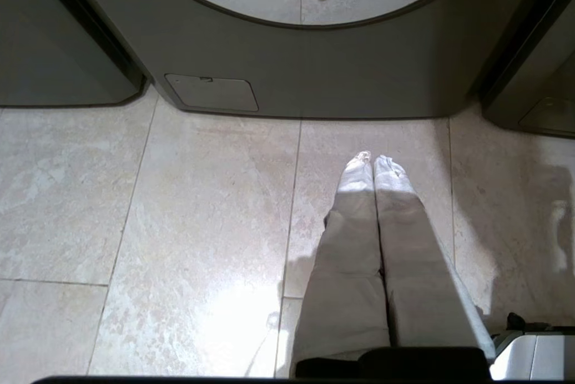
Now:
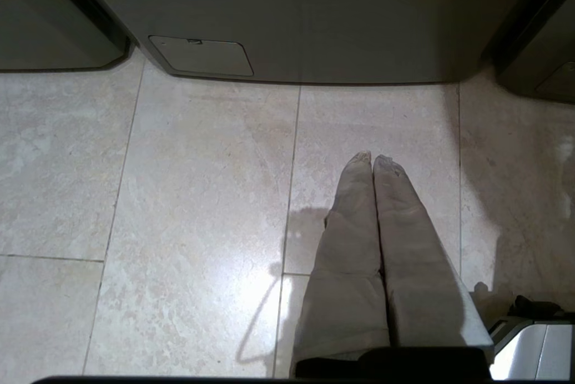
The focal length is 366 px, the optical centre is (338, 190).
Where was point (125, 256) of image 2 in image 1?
[129, 280]
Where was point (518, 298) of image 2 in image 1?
[510, 314]
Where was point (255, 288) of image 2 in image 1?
[255, 311]
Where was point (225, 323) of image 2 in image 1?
[225, 347]
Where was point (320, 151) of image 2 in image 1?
[319, 180]
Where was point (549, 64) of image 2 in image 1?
[529, 99]
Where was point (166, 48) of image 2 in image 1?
[180, 85]
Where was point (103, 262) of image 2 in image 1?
[107, 286]
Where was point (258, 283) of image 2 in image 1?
[258, 306]
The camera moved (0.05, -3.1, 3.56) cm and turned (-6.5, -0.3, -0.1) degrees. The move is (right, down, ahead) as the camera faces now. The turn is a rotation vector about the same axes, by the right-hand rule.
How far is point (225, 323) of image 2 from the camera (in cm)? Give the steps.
In image 1: (225, 347)
Lens distortion: small
With the camera's turn undone = (225, 347) rotated by (6.5, 0.3, 0.1) degrees = (231, 300)
Shift in y = 300 - 323 = -23 px
Pixels from centre = 300 - 190 = 110 px
Depth = (focal length * move down - pixels from centre * move ahead) / shift = (366 * (-3.1) - 110 * 3.56) / (-23) = (-1134.6 - 391.6) / (-23) = -1526.2 / (-23) = 66.4 cm
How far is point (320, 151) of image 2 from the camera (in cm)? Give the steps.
In image 1: (319, 180)
Lens distortion: small
With the camera's turn undone = (319, 180) rotated by (6.5, 0.3, 0.1) degrees = (321, 138)
Shift in y = 138 - 151 = -13 px
Pixels from centre = 138 - 190 = -52 px
Depth = (focal length * move down - pixels from centre * move ahead) / shift = (366 * (-3.1) - (-52) * 3.56) / (-13) = (-1134.6 - (-185.12)) / (-13) = -949.48 / (-13) = 73.0 cm
